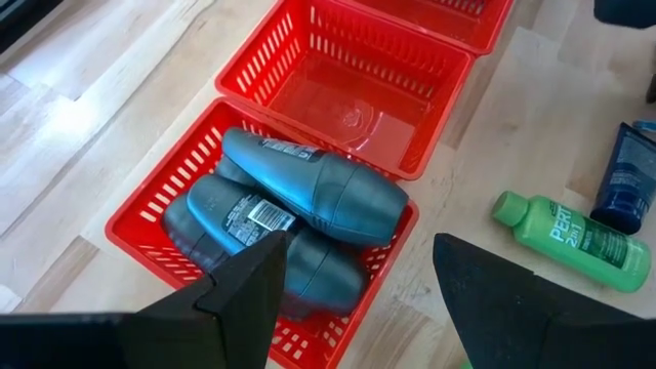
From the hand's current position, the green bottle at column 579, row 236 is to the right.
Depth-wise, along the approach, the red basket at column 154, row 205 lies in front of the fingers by 4.2 inches.
With respect to the gripper tips, the lateral displacement of the red basket at column 154, row 205 is 5.1 inches left.
For the fingertips to be even with the green bottle at column 579, row 236, the arm must advance 4.6 inches.
